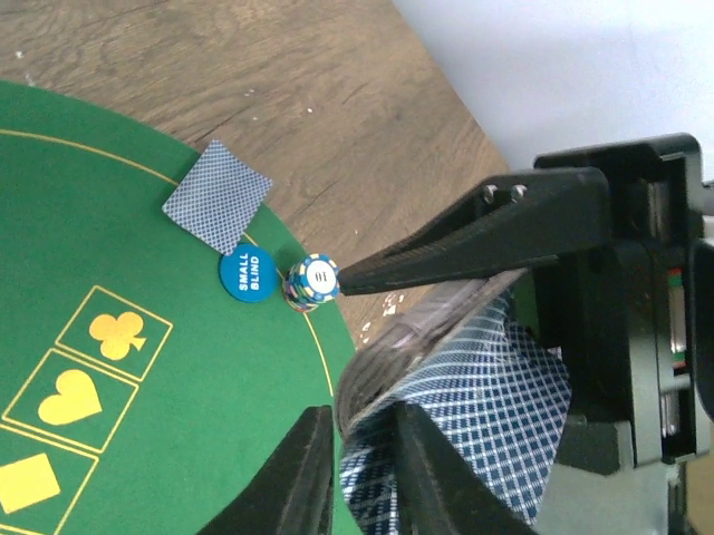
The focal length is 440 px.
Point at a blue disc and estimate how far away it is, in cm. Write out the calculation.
Pixel: (249, 273)
Opposite edges: (233, 253), (267, 297)
Apparent size = sqrt((267 - 233)**2 + (297 - 253)**2) = 56 px
True size ~ 4.4 cm
Distance = focal length * true size / apparent size = 440 * 4.4 / 56 = 34.6 cm
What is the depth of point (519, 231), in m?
0.121
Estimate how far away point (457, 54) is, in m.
0.664
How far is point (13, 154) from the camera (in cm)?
27.4
